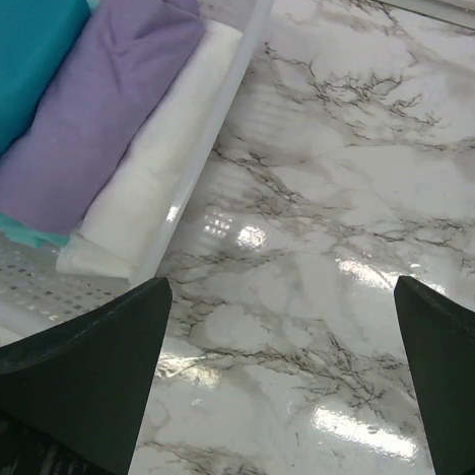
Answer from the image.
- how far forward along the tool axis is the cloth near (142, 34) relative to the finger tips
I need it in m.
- Approx. 0.265 m.
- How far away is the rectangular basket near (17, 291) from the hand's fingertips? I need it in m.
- Approx. 0.398 m.
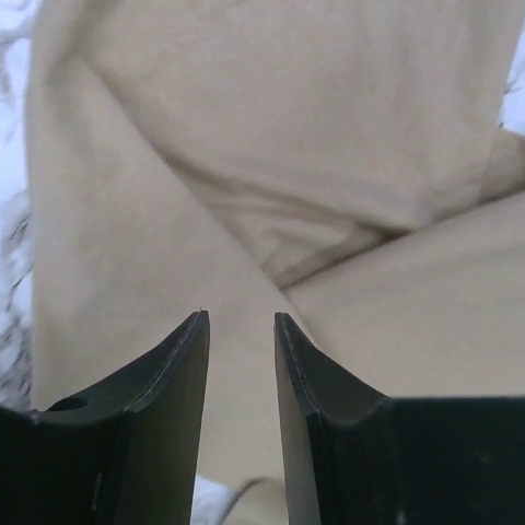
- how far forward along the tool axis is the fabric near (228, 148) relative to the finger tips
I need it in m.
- Approx. 0.110 m.
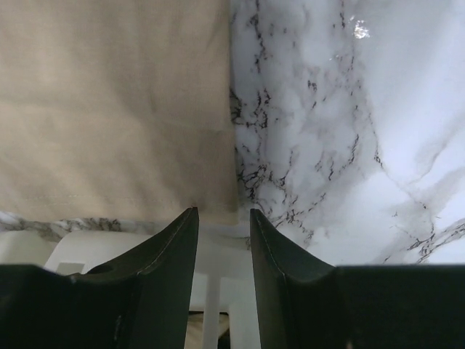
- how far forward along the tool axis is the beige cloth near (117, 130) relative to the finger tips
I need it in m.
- Approx. 0.008 m.
